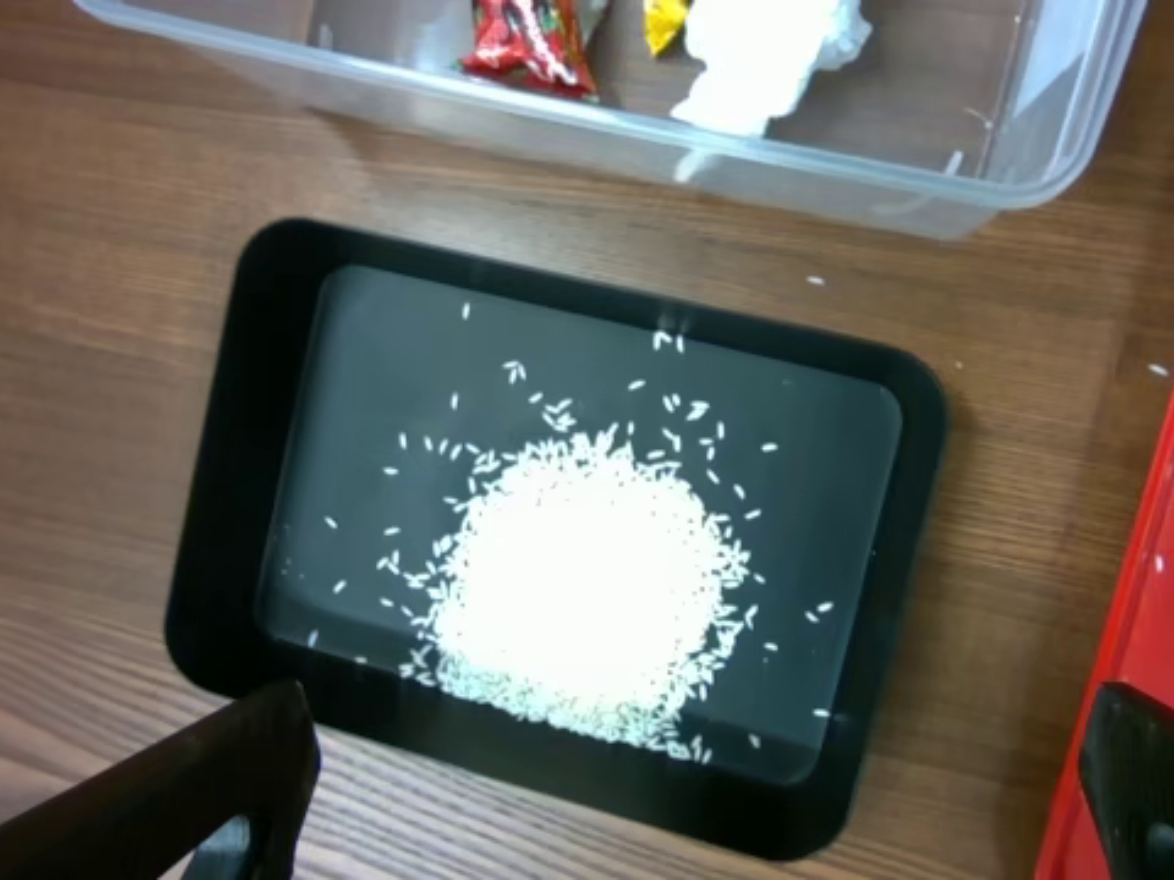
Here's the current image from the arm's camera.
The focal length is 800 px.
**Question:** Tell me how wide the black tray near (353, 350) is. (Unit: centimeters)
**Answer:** The black tray near (353, 350): about 19.8 centimeters.

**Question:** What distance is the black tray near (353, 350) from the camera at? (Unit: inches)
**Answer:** Approximately 13.1 inches.

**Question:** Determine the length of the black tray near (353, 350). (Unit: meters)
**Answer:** 0.279 meters, roughly.

